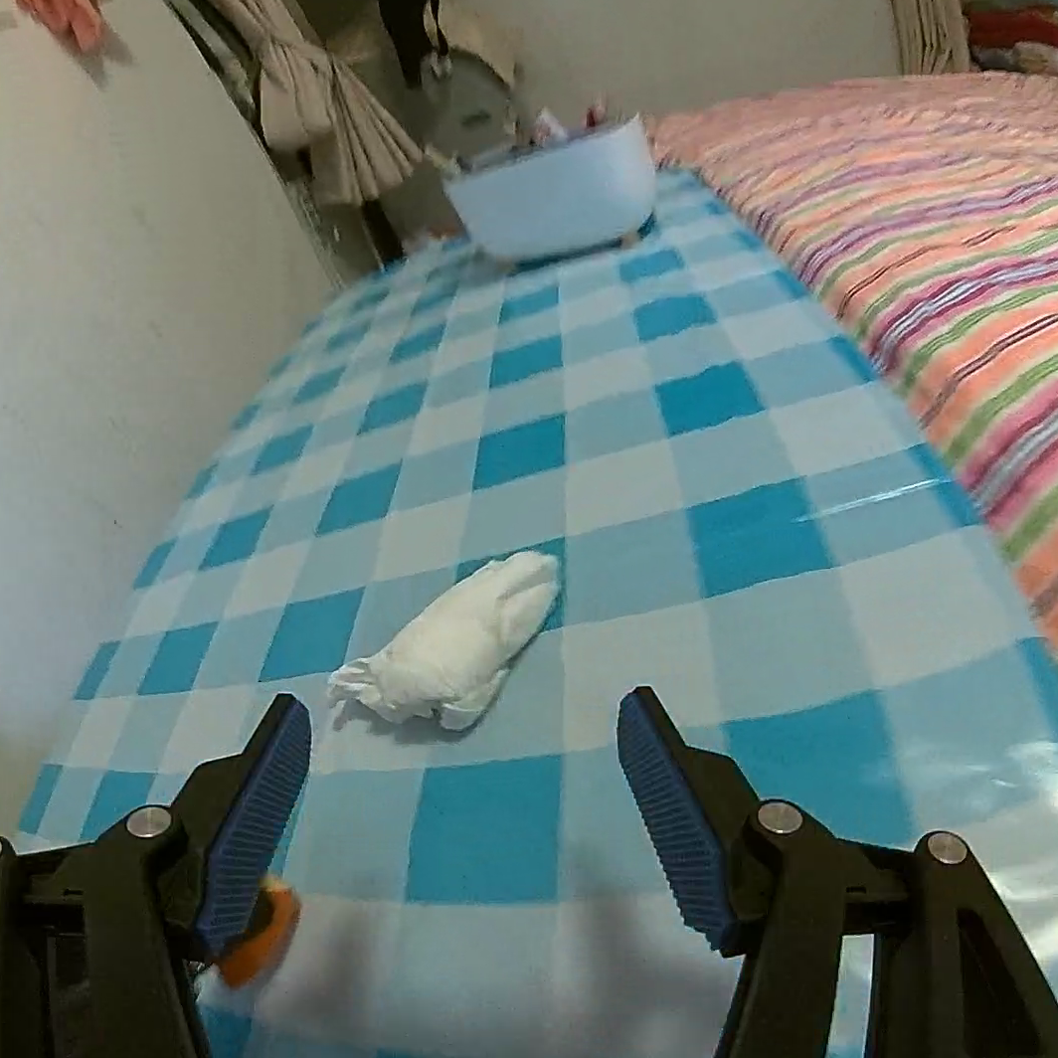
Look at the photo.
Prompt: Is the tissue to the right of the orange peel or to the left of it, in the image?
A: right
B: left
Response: A

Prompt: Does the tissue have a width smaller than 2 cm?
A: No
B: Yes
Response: A

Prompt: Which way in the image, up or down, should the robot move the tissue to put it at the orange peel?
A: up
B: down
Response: B

